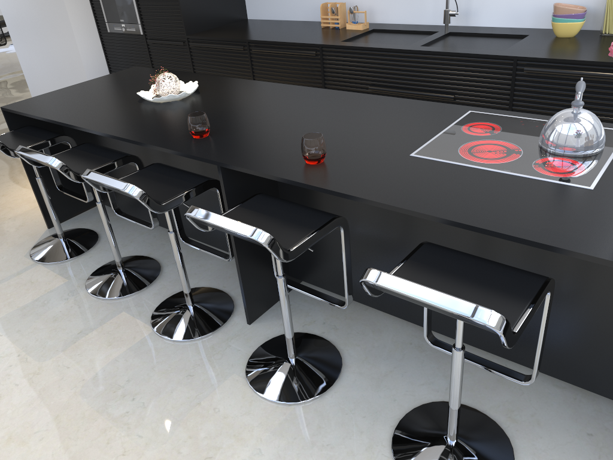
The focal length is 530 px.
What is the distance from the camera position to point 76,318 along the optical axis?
8.99 feet

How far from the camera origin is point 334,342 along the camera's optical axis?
95.1 inches

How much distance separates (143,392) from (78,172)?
1054 mm

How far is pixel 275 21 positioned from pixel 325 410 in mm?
4022

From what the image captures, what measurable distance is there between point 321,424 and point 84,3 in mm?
5121

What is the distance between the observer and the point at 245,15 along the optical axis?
5307 mm

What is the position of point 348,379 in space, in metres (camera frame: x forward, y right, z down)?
(2.22, 0.17, 0.62)

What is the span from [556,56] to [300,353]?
2252 millimetres

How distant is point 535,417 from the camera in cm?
197

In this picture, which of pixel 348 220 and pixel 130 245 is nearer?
pixel 348 220

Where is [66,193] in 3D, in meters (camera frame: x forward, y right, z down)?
(3.40, -1.54, -0.24)

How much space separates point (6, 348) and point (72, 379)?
49 cm

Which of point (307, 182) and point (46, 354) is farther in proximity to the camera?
point (46, 354)

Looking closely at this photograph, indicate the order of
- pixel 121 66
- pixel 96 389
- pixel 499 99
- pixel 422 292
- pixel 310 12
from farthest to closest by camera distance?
pixel 121 66, pixel 310 12, pixel 499 99, pixel 96 389, pixel 422 292

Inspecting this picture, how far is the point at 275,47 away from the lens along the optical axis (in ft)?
13.9

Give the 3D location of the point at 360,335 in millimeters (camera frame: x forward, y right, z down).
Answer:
(2442, 249, 483)

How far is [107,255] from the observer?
3265mm

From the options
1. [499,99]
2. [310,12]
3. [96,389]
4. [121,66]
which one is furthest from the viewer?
[121,66]

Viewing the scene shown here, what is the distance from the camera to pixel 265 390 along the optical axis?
2.18 m

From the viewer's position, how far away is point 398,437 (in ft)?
6.32

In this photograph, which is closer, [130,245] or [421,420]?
[421,420]

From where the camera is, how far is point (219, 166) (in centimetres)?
215

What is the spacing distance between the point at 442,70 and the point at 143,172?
2090mm
